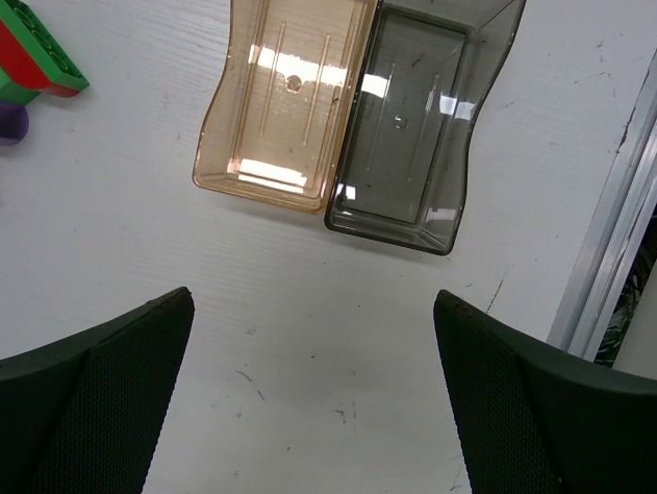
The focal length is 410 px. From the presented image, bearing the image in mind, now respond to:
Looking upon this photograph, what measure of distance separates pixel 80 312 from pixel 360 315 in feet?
0.73

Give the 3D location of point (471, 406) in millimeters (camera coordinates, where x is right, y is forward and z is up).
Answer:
(39, 110, -44)

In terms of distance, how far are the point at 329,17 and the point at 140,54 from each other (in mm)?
136

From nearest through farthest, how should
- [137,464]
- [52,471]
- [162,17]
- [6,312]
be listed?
[52,471] < [137,464] < [162,17] < [6,312]

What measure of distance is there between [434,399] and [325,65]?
0.910 ft

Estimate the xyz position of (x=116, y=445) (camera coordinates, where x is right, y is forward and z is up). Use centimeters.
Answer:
(-5.1, 9.6, -4.8)

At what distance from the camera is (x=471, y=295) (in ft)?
1.06

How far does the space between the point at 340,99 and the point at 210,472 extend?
0.33 m

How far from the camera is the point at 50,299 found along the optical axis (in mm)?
317

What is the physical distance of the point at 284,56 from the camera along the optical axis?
0.29 m

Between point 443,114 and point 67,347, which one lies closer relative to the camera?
point 67,347

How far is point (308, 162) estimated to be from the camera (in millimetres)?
301

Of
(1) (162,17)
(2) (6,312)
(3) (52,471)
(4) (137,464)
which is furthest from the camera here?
(2) (6,312)

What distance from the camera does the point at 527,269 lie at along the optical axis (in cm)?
32.0

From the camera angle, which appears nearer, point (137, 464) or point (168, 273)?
point (137, 464)

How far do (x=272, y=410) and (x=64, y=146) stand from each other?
25.9 centimetres

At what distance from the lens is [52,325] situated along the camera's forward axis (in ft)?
1.05

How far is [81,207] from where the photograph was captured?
30.5cm

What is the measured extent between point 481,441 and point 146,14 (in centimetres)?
32.2

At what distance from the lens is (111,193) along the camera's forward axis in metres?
0.30

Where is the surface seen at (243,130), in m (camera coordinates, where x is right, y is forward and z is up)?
(-0.062, 0.296, 0.084)

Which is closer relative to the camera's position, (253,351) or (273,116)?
(273,116)

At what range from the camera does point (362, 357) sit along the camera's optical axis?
33.1cm
